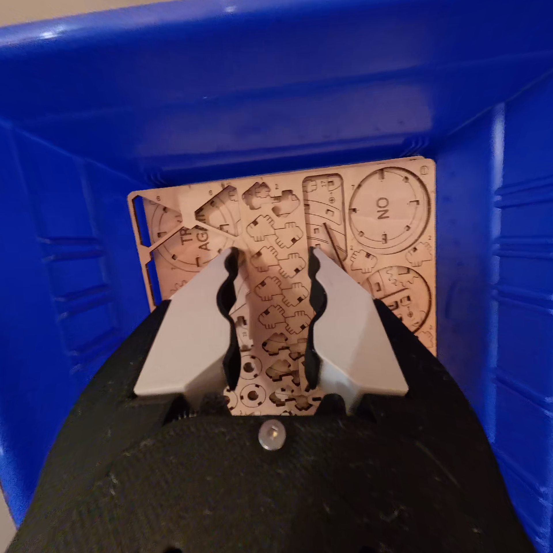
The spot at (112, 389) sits 6.2 cm from the camera.
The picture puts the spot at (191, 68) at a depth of 7.0 cm.
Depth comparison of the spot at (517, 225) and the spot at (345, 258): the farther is the spot at (345, 258).
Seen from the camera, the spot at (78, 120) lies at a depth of 8.5 cm.
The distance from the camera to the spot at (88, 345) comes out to 10.5 cm.
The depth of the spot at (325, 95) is 8.9 cm.
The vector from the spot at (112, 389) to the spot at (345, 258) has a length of 13.5 cm.
